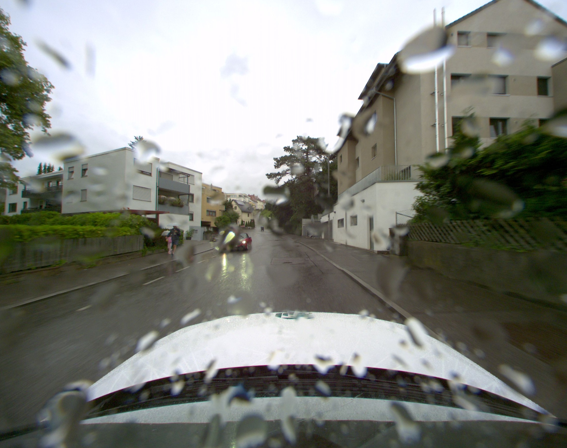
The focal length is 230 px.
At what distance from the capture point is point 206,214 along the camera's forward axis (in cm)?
4938

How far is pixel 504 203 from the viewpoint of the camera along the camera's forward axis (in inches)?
178

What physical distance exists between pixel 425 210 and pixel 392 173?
8.41 metres

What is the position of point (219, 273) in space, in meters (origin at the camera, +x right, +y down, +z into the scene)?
(-2.20, 1.70, 8.00)

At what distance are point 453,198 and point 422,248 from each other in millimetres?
1759

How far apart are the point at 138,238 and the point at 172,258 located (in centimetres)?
201

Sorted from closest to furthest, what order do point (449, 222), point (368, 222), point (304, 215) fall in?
1. point (449, 222)
2. point (368, 222)
3. point (304, 215)

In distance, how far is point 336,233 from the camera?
20428 mm

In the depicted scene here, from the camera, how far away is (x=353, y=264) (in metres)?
8.68

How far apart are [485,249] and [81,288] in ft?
32.3

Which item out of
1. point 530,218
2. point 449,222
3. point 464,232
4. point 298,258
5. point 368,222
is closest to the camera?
point 530,218

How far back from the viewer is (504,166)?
4.26 m

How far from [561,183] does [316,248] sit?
12.0m

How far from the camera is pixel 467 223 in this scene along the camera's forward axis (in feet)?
17.3

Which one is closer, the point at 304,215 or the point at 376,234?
the point at 376,234

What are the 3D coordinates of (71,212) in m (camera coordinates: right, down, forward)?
(-23.91, -1.32, 26.60)

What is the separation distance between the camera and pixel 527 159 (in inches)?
147

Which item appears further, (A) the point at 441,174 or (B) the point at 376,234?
(B) the point at 376,234

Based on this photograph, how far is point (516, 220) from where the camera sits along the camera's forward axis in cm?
412

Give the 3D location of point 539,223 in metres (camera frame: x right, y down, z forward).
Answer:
(4.28, 0.00, 3.67)

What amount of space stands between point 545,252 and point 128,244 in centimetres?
1393

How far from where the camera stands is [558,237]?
12.2 feet

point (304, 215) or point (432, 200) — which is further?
point (304, 215)
